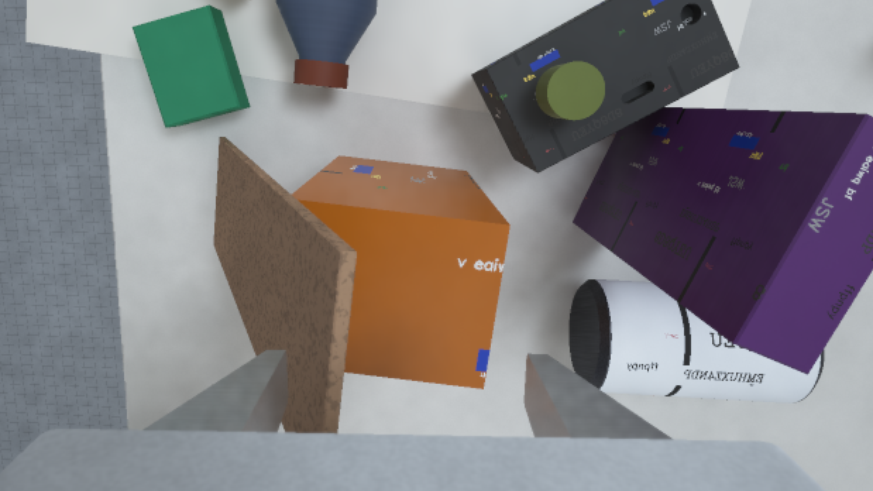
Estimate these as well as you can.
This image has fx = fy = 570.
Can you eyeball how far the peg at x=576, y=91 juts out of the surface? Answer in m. 0.024 metres.
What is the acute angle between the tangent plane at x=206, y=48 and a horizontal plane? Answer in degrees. 0 degrees.
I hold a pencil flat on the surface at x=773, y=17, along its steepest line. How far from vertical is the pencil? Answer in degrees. 90 degrees.
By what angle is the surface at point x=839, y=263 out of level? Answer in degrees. 0 degrees.
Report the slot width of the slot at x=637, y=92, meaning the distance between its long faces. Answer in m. 0.006 metres.
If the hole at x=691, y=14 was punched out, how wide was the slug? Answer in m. 0.010 metres.
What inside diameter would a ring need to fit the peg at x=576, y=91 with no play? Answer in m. 0.026 metres.
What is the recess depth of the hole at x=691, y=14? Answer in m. 0.008 metres.
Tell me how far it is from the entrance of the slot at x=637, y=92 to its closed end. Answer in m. 0.008 metres.
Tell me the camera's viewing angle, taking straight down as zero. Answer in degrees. 15 degrees.
